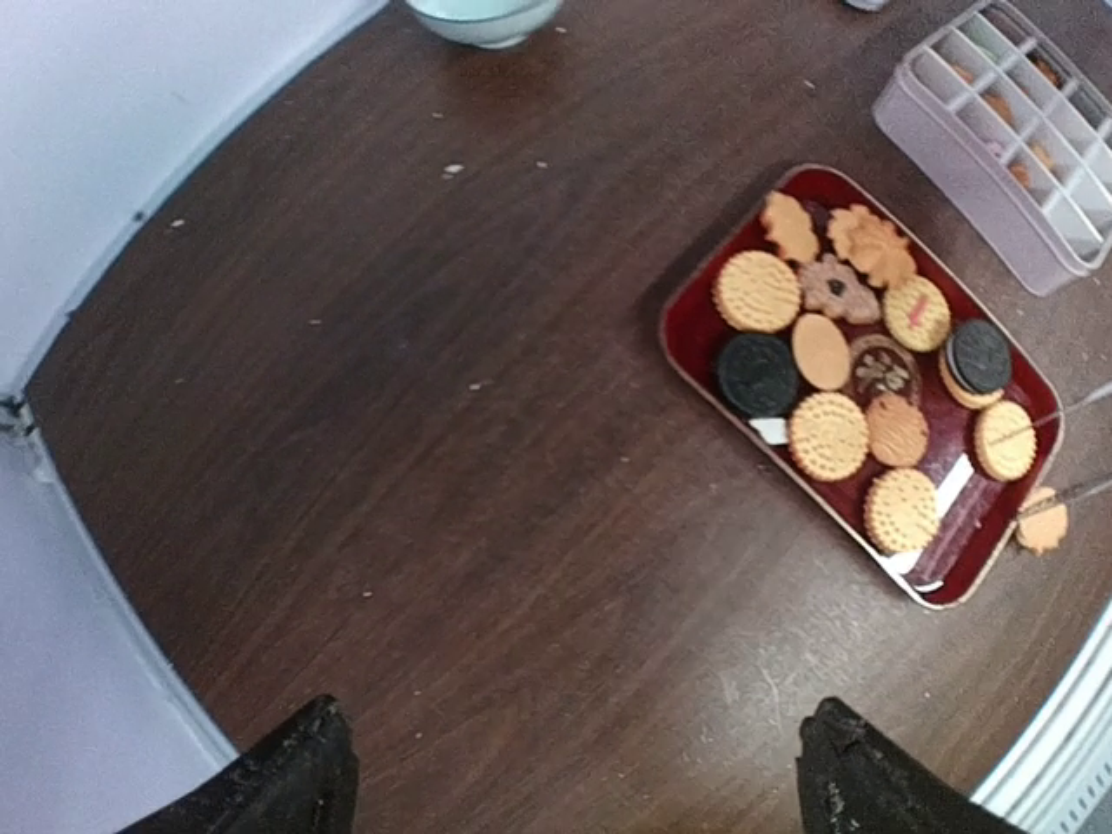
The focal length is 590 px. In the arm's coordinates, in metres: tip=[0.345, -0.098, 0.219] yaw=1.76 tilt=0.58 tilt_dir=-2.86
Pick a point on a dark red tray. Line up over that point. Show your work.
Dark red tray: at (979, 522)
Where the gripper would land: (599, 597)
Error right in the picture ≈ 0.231 m
Error up in the picture ≈ 0.033 m
Picture right, in the arm's axes = (cos(yaw), sin(yaw)) = (cos(1.76), sin(1.76)) = (-0.188, 0.982)
Picture up, in the arm's axes = (-sin(yaw), cos(yaw)) = (-0.982, -0.188)
Move = error right * picture right + error up * picture up = 0.231 * (-0.188, 0.982) + 0.033 * (-0.982, -0.188) = (-0.076, 0.221) m
New position = tip + move = (0.345, -0.098) + (-0.076, 0.221) = (0.269, 0.123) m
Length of the move = sqrt((-0.076)^2 + 0.221^2) = 0.234 m
Lined up before the move (within 0.02 m)? 0.234 >= 0.02, so no
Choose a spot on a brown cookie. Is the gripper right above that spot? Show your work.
Brown cookie: at (831, 287)
Where the gripper would land: (599, 597)
Error right in the picture ≈ 0.132 m
Error up in the picture ≈ 0.169 m
Picture right, in the arm's axes = (cos(yaw), sin(yaw)) = (cos(1.76), sin(1.76)) = (-0.188, 0.982)
Picture up, in the arm's axes = (-sin(yaw), cos(yaw)) = (-0.982, -0.188)
Move = error right * picture right + error up * picture up = 0.132 * (-0.188, 0.982) + 0.169 * (-0.982, -0.188) = (-0.191, 0.098) m
New position = tip + move = (0.345, -0.098) + (-0.191, 0.098) = (0.154, 0.000) m
Length of the move = sqrt((-0.191)^2 + 0.098^2) = 0.215 m
Lined up (within 0.02 m)? 0.215 >= 0.02, so no
